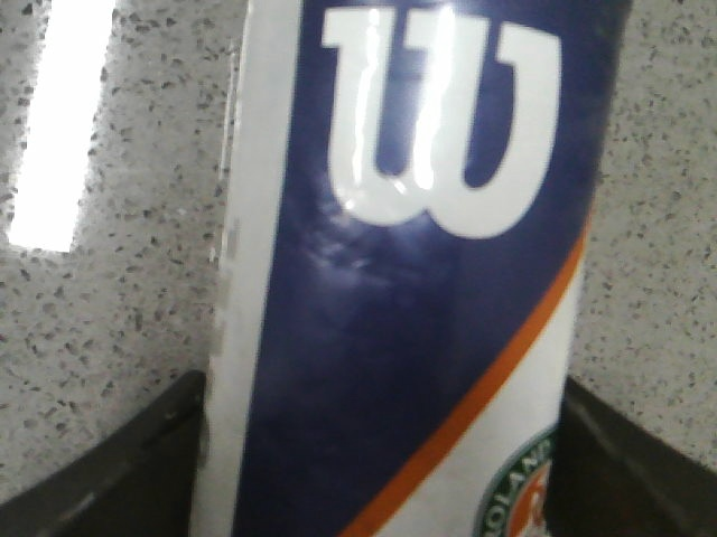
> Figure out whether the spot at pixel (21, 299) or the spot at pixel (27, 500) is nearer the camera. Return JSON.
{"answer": "spot at pixel (27, 500)"}
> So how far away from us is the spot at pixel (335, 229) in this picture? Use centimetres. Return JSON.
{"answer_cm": 7.7}
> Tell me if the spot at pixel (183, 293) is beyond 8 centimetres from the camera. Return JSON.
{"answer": true}
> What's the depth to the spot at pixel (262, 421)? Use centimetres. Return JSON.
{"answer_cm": 8.2}
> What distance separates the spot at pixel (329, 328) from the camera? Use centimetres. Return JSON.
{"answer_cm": 7.8}
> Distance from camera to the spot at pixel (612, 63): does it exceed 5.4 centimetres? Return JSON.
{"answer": true}
